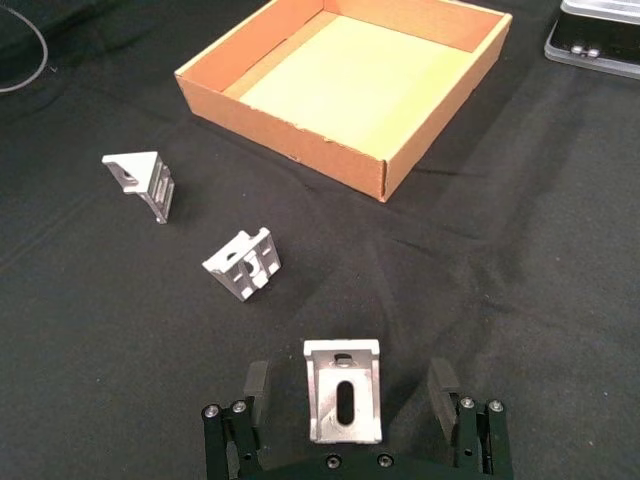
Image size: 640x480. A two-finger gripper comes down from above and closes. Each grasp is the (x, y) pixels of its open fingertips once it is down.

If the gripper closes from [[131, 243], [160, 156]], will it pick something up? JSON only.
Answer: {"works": true}

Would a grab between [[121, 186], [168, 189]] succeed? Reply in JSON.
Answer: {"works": false, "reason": "too_narrow"}

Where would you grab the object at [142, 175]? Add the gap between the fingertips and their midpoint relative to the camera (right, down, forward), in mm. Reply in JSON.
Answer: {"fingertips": [[128, 205], [186, 171]], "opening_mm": 49, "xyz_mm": [-120, -40, 293]}

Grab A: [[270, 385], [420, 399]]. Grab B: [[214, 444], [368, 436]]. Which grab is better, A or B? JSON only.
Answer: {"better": "A", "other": "slips"}

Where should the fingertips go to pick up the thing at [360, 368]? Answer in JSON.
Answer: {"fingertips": [[290, 398], [400, 397]]}

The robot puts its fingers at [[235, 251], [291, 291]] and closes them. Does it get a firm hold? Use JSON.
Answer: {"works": true}

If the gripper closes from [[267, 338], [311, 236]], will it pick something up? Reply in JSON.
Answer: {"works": false, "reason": "slips"}

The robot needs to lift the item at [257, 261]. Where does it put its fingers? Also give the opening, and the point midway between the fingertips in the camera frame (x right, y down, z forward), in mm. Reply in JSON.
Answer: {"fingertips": [[212, 302], [298, 251]], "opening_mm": 60, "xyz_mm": [-38, 21, 239]}

